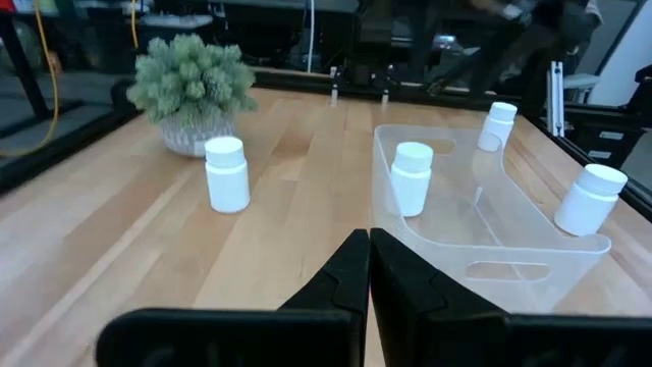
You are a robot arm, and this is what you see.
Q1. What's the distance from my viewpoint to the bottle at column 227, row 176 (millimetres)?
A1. 329

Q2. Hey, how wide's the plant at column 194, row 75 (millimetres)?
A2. 139

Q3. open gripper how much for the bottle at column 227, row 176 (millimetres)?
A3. 39

